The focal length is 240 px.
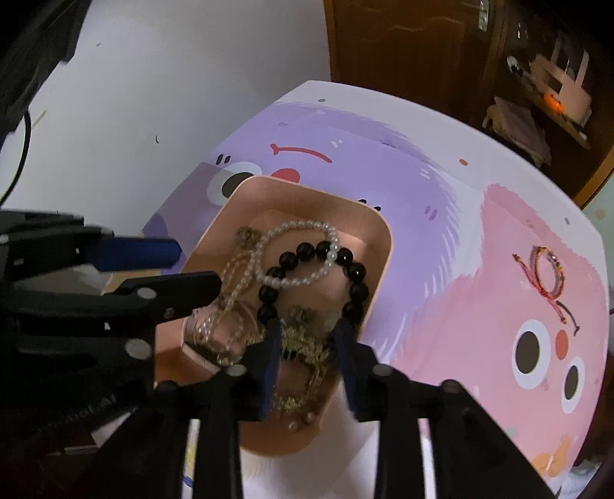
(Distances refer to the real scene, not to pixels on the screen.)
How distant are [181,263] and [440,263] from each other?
0.240 metres

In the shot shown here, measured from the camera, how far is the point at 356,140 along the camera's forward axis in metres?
0.253

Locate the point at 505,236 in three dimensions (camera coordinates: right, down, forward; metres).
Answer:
(0.210, -0.030, 0.184)

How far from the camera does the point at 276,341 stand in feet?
0.341

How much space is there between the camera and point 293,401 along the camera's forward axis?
144 mm

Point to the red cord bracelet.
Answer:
(548, 276)

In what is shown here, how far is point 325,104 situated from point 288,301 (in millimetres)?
298

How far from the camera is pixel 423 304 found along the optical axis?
0.555 ft

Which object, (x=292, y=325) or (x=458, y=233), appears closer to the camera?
(x=292, y=325)

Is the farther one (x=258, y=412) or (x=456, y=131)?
(x=456, y=131)

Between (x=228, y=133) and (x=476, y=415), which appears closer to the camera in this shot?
(x=476, y=415)

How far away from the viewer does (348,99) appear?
0.982 ft

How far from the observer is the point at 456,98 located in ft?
2.667

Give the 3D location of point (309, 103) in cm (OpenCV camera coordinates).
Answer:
(0.3, -24.9, 30.2)

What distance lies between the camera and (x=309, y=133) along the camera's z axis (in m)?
0.267

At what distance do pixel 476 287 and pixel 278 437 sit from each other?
0.197 metres

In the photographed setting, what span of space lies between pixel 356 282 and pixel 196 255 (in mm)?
120

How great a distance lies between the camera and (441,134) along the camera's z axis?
0.826 feet
